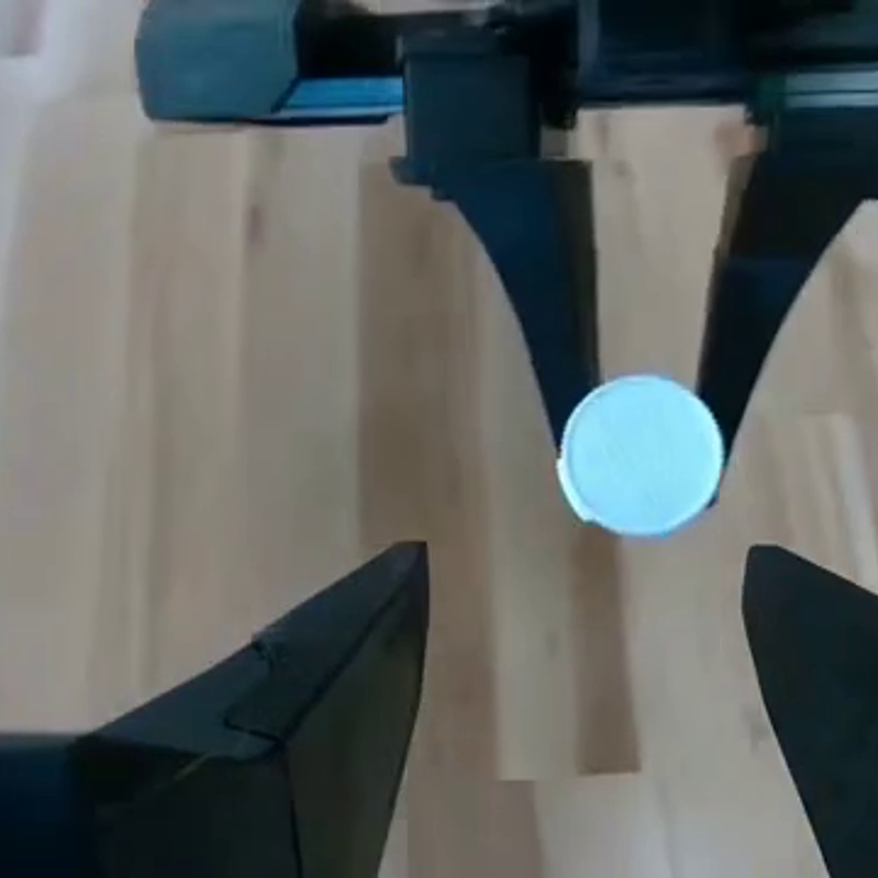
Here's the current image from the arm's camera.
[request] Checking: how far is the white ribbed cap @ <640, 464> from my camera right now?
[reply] About 12.2 cm.
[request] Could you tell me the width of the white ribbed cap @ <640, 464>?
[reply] About 2.5 cm.
